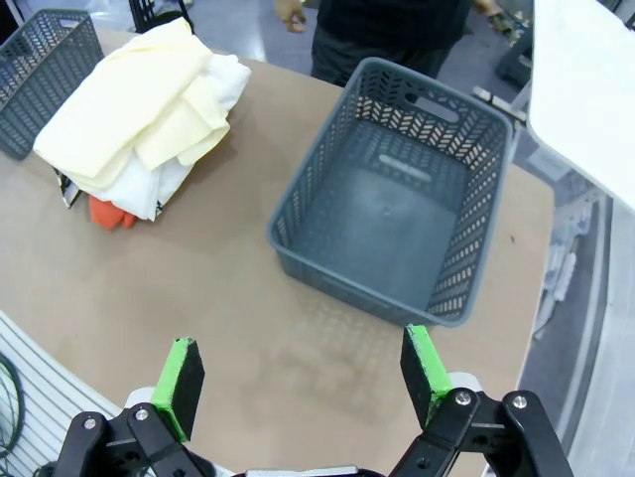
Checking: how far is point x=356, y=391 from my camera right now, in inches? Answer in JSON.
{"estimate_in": 16.7}
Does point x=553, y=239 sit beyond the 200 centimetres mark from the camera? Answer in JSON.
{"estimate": false}
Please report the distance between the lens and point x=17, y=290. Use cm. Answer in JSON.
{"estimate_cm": 42.8}
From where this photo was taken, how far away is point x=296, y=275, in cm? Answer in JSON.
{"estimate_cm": 44.4}
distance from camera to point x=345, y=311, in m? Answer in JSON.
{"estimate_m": 0.457}
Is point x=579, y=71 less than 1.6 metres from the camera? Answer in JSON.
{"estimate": true}
